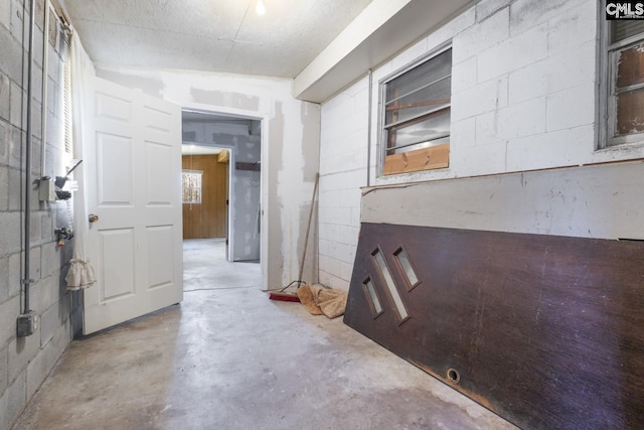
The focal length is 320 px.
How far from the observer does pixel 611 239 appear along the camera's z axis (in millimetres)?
1342

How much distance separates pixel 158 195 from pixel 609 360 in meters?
3.19

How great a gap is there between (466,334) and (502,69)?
154cm

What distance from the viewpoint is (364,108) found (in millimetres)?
3119

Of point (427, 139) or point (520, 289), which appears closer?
point (520, 289)

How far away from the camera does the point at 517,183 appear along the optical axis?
5.49 ft

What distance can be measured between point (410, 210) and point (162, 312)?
241 cm

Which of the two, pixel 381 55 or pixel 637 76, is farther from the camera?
pixel 381 55

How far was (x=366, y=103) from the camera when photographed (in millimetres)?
3094

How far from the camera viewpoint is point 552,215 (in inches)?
60.2

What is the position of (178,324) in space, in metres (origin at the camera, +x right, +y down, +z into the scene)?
(-1.20, 0.92, 2.69)

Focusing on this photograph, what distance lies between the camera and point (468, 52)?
2107 mm

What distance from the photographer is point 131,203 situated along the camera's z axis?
2.70 metres

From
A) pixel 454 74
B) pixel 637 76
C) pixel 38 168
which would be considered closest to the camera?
pixel 637 76

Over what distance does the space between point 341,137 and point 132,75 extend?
2182 mm

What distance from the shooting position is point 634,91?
1.46 metres

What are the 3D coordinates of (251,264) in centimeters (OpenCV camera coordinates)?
(-122, 85, 553)

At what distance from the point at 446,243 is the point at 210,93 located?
2.87 m

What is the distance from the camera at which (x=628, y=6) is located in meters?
1.49

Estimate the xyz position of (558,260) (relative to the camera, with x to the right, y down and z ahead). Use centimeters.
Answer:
(109, 21, 147)

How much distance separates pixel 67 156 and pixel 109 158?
1.16 feet

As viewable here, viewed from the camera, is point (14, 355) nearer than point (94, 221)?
Yes

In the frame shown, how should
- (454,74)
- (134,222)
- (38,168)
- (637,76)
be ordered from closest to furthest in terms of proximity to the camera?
(637,76) → (38,168) → (454,74) → (134,222)
